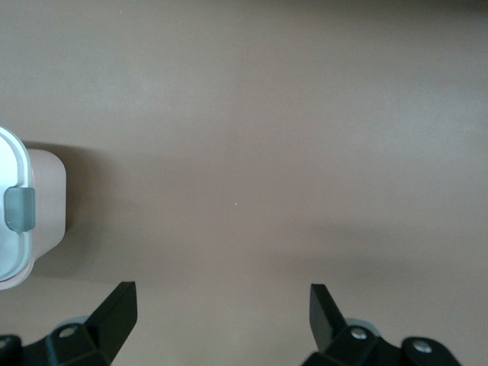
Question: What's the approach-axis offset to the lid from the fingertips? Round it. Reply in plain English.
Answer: Still 26 cm.

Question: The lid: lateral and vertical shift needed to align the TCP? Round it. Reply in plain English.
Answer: Move 31 cm left and 1 cm up to align with the lid.

